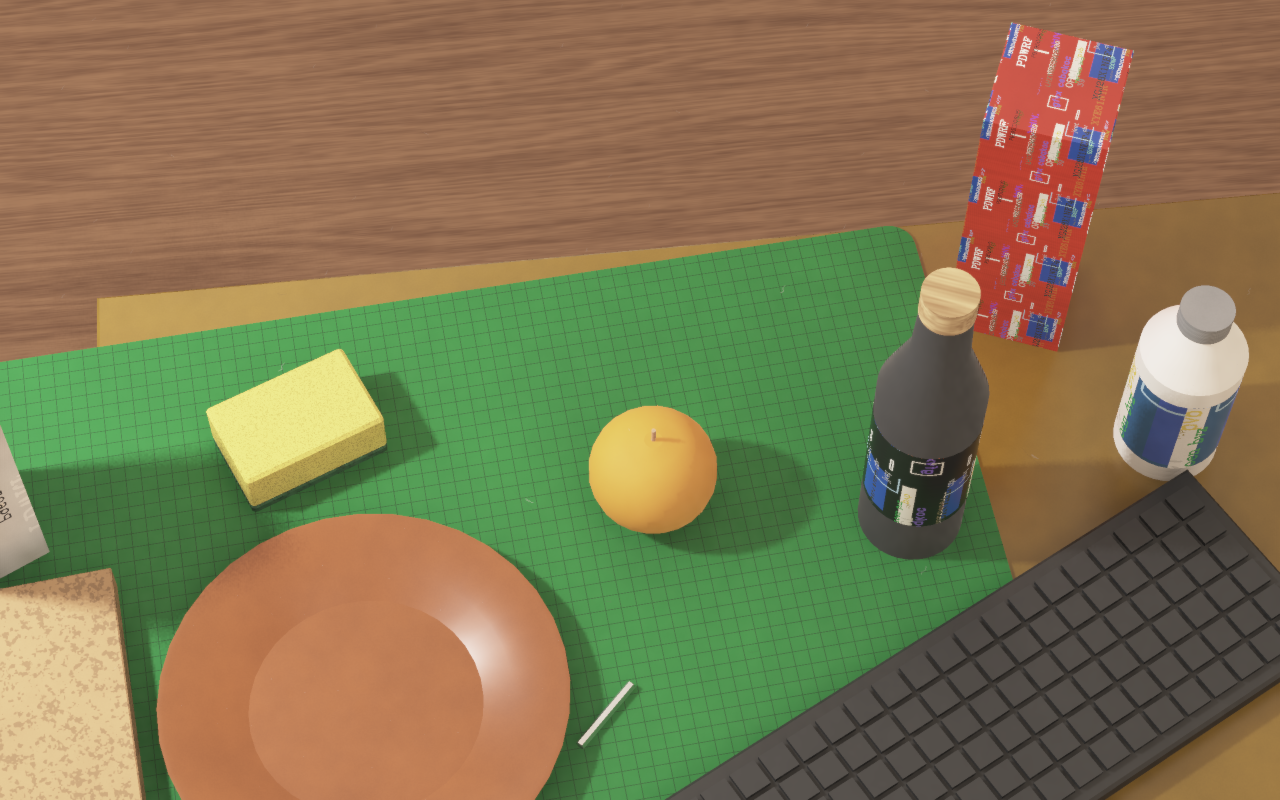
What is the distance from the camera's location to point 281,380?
5.108ft

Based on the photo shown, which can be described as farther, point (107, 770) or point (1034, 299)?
point (1034, 299)

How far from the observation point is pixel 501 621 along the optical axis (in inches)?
59.24

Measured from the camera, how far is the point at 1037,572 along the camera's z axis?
1.52m

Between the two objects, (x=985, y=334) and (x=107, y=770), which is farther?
(x=985, y=334)

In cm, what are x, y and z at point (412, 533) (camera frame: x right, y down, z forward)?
(-12.9, 7.6, 152.8)

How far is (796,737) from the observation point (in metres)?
1.46

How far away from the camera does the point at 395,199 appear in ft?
8.62

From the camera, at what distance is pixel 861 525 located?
5.076ft

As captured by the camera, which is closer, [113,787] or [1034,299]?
[113,787]

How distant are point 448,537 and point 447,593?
32mm

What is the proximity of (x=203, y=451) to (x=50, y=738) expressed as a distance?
20.4cm

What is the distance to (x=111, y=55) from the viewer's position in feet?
8.91

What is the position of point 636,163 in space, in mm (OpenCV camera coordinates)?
(-3, -232, 2649)

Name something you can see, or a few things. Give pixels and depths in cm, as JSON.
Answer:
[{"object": "bottle", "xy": [1181, 386], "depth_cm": 148.6}]

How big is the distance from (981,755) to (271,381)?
0.46 m

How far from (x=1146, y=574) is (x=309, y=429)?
1.577 ft

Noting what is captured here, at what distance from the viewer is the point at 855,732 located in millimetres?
1468
